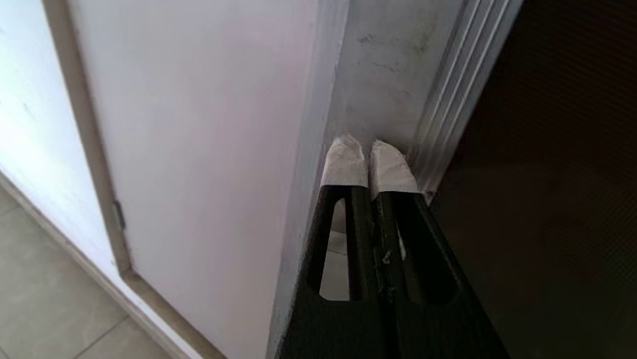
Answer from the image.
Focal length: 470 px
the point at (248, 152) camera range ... 24.8 inches
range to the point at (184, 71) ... 24.4 inches
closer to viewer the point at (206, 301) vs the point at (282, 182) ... the point at (282, 182)
